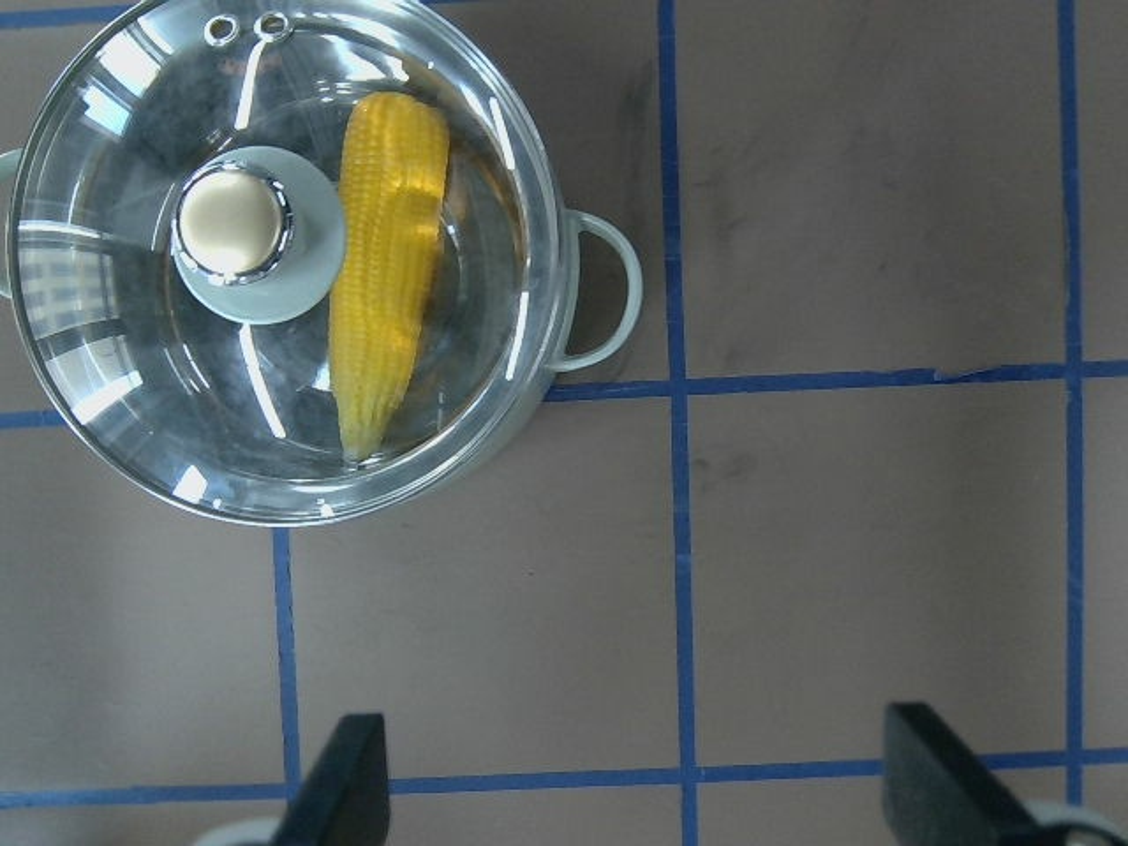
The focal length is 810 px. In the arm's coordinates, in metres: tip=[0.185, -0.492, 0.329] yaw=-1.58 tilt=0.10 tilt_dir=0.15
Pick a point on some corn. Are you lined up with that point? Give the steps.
Corn: pixel (397, 140)
Spot straight below the gripper: (599, 520)
Gap right in the image ~ -0.094 m
Gap up in the image ~ 0.194 m
Image right, in the arm's axes = (cos(yaw), sin(yaw)) = (cos(-1.58), sin(-1.58)) = (-0.009, -1.000)
Image up, in the arm's axes = (-sin(yaw), cos(yaw)) = (1.000, -0.009)
Move = gap right * image right + gap up * image up = -0.094 * (-0.009, -1.000) + 0.194 * (1.000, -0.009) = (0.195, 0.092) m
Goal = tip + move = (0.185, -0.492) + (0.195, 0.092) = (0.380, -0.400) m
Length of the move = sqrt(0.195**2 + 0.092**2) = 0.216 m
Lined up (within 0.02 m)? 0.216 >= 0.02, so no
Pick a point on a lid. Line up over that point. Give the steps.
Lid: pixel (201, 395)
Spot straight below the gripper: (599, 520)
Gap right in the image ~ -0.201 m
Gap up in the image ~ 0.076 m
Image right, in the arm's axes = (cos(yaw), sin(yaw)) = (cos(-1.58), sin(-1.58)) = (-0.009, -1.000)
Image up, in the arm's axes = (-sin(yaw), cos(yaw)) = (1.000, -0.009)
Move = gap right * image right + gap up * image up = -0.201 * (-0.009, -1.000) + 0.076 * (1.000, -0.009) = (0.078, 0.200) m
Goal = tip + move = (0.185, -0.492) + (0.078, 0.200) = (0.263, -0.292) m
Length of the move = sqrt(0.078**2 + 0.200**2) = 0.215 m
Lined up before the move (within 0.02 m)? 0.215 >= 0.02, so no
